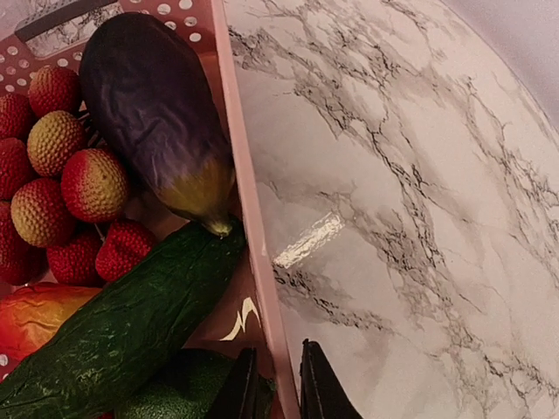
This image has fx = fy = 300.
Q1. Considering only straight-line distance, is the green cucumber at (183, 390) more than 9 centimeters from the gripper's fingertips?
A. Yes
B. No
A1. B. No

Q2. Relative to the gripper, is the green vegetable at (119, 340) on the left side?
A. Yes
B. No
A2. A. Yes

